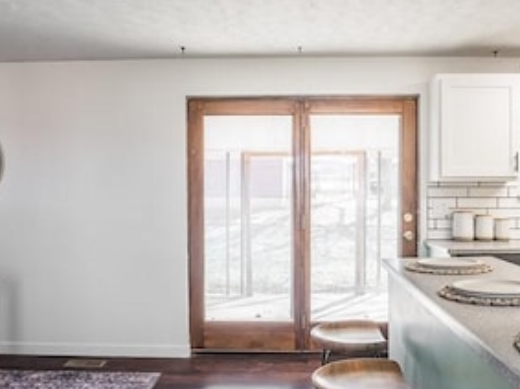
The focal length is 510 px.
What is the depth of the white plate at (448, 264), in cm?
220.5
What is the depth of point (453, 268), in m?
2.11
